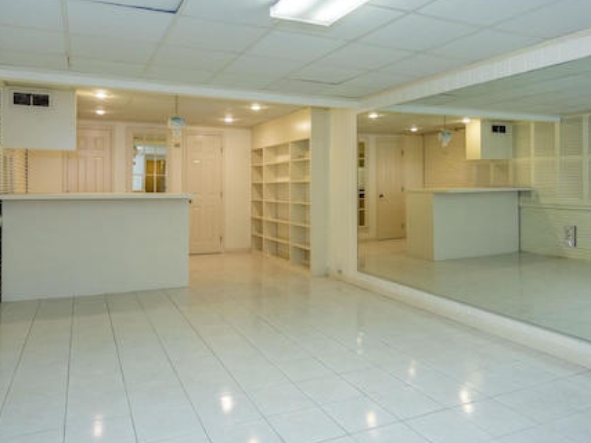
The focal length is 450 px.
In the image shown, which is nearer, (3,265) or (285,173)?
(3,265)

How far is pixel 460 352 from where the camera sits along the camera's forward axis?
3484 mm

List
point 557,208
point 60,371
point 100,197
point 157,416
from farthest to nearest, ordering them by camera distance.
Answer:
point 100,197, point 557,208, point 60,371, point 157,416

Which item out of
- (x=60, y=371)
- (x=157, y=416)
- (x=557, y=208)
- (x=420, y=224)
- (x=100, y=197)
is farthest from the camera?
(x=420, y=224)

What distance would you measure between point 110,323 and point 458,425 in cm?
314

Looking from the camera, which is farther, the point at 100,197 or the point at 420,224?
the point at 420,224

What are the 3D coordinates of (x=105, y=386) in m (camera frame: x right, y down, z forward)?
(-1.20, 1.04, 2.86)

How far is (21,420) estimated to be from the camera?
2446mm

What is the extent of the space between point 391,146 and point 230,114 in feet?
8.46

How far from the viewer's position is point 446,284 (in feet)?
16.5

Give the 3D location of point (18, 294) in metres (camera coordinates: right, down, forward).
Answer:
(-3.07, 0.80, 4.95)

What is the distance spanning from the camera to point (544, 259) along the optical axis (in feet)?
15.2

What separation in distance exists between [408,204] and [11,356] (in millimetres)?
5223

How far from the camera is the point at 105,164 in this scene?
25.1 ft

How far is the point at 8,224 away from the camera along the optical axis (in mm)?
4867

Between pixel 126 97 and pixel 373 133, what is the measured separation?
3.28 m

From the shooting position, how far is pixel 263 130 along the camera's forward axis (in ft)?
26.4

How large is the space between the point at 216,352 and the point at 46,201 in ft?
9.81

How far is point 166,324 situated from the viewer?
414cm

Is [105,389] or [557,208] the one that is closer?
[105,389]

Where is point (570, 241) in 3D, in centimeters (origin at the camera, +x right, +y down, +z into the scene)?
(263, 18, 430)

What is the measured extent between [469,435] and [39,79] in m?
4.61

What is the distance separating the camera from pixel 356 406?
261 centimetres
